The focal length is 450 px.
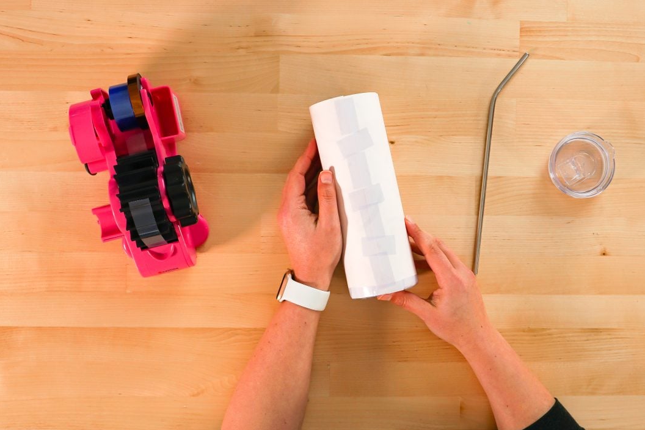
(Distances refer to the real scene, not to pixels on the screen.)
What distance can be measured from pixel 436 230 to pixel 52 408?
25.5 inches

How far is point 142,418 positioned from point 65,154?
42 centimetres

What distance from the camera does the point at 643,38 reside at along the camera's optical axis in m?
0.71

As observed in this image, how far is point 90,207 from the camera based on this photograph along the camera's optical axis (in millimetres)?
688

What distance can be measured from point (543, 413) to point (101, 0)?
896mm

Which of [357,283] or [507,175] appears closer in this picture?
[357,283]

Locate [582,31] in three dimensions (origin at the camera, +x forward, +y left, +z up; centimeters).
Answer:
(71, -41, 29)

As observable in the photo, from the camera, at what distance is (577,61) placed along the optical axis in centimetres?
71

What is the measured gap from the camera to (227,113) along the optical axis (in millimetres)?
690

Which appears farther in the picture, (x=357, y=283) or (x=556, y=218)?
(x=556, y=218)

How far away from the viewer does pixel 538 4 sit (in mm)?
703

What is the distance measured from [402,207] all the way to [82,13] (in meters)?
0.56

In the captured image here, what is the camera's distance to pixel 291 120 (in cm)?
69

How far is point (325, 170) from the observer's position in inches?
23.4

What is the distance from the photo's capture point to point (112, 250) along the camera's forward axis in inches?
27.3

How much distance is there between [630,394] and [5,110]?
1067 millimetres

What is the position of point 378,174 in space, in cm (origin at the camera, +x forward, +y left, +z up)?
(57, -7, 5)

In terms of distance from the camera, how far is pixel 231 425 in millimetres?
638

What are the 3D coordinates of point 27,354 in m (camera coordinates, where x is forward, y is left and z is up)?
(0.68, 0.45, -0.21)

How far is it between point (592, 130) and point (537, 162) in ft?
0.34
